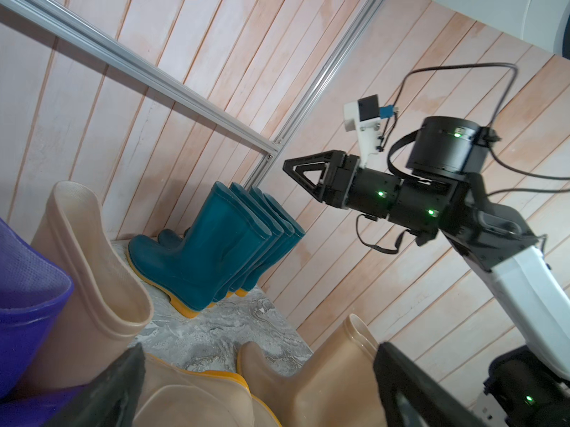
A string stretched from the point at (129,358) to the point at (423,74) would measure 87 centimetres.
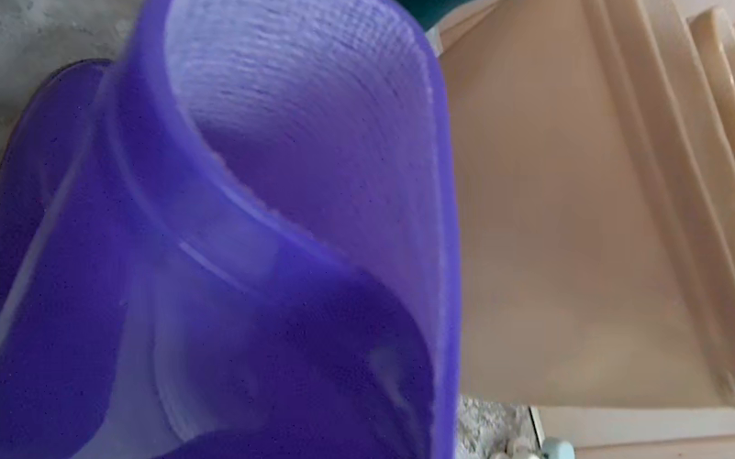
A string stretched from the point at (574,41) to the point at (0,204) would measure 24 centimetres.
